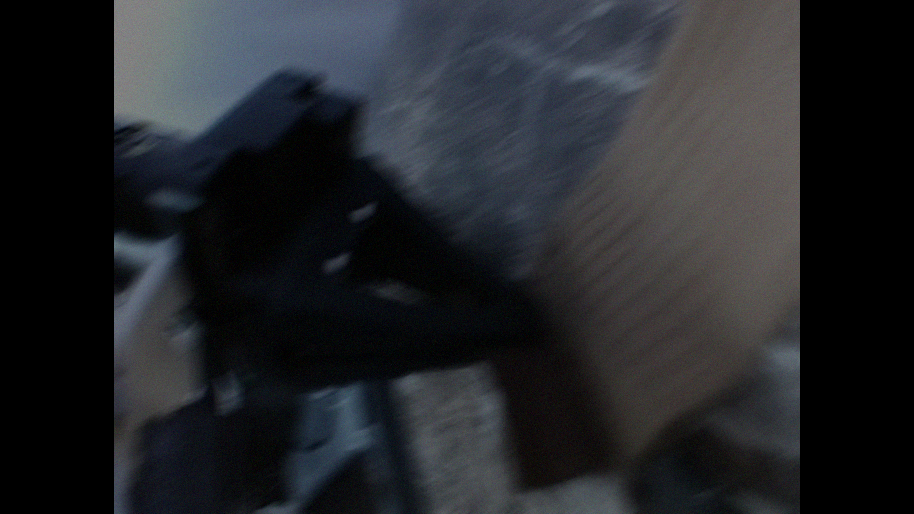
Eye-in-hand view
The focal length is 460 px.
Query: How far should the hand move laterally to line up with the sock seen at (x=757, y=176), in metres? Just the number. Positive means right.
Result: +0.054
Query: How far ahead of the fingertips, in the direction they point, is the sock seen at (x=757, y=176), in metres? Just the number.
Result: 0.029
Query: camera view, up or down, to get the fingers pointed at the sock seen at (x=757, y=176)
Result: up
